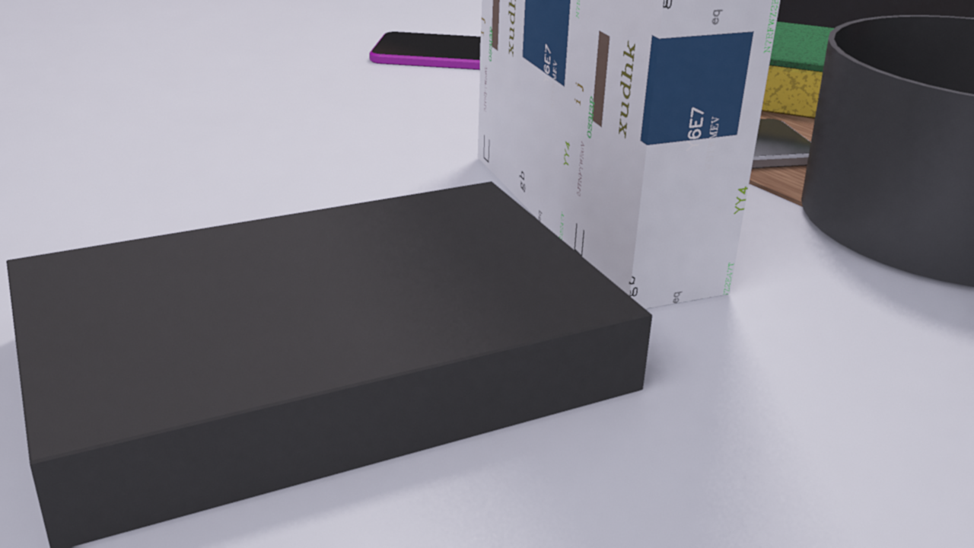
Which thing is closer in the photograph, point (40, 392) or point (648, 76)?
point (40, 392)

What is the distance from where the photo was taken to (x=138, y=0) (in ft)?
3.17

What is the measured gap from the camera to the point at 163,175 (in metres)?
0.58

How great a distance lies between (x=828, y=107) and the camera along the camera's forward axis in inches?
20.53

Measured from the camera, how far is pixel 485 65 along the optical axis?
1.923ft

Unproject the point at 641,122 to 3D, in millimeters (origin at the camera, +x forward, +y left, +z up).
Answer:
(420, -66, 65)

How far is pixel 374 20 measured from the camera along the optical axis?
923 millimetres

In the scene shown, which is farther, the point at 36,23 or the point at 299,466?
the point at 36,23

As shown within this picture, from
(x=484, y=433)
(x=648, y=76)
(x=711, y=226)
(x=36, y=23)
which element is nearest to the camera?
(x=484, y=433)

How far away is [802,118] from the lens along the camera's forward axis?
2.310ft

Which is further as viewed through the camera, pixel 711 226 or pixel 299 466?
pixel 711 226

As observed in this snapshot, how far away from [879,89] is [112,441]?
0.38 metres

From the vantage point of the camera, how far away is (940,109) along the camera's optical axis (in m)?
0.46

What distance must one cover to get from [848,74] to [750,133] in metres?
0.10

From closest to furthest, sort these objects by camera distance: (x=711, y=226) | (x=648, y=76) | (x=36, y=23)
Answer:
(x=648, y=76) < (x=711, y=226) < (x=36, y=23)

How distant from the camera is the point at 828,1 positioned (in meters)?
1.16

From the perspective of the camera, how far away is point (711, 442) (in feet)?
1.23

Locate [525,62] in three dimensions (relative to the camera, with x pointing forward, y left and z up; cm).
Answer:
(52.9, -2.1, 11.4)

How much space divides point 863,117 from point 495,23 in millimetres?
207

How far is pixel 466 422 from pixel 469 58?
19.00 inches

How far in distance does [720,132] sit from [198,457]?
25.6 cm

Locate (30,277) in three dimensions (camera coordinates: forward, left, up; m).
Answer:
(0.396, 0.185, -0.001)

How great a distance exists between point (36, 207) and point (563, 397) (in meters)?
0.33
